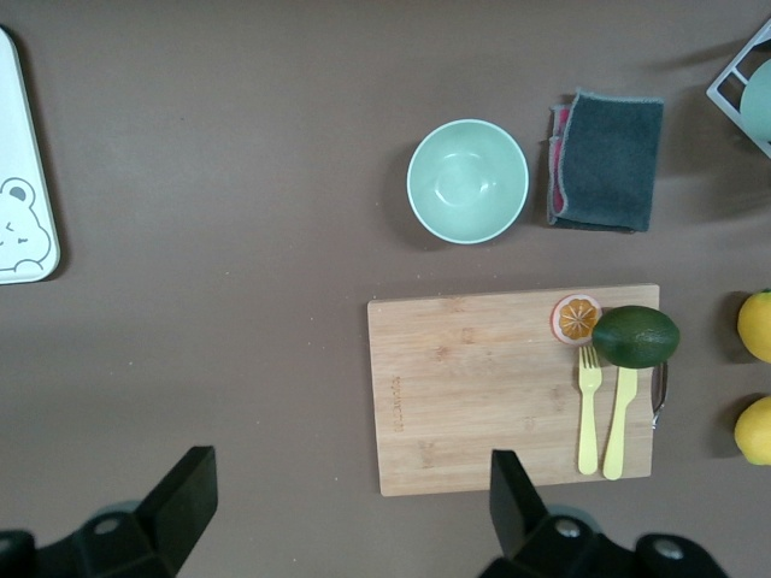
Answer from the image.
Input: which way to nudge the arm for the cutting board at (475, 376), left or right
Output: Right.
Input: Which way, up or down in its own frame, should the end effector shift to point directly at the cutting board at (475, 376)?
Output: Down.
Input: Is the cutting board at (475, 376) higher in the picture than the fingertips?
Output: Yes.
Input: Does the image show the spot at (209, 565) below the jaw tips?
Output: Yes.
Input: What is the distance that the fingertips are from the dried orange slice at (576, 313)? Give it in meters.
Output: Approx. 0.416 meters.
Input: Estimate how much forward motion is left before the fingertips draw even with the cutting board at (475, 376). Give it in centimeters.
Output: Approx. 36.0 centimeters.
